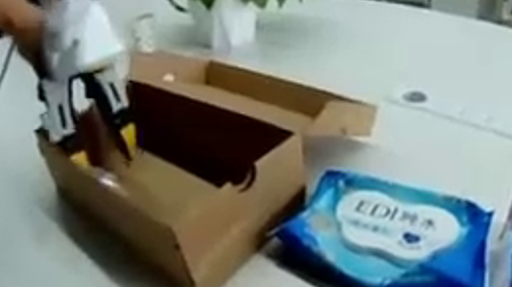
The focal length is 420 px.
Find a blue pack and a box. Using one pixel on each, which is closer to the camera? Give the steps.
Blue pack: pixel (394, 242), depth ~ 33.5 cm
Box: pixel (186, 101), depth ~ 45.4 cm
Compare the depths: 33.5 < 45.4
Closer: blue pack
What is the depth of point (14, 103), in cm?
70.1
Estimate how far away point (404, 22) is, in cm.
102.1
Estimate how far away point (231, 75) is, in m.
0.61
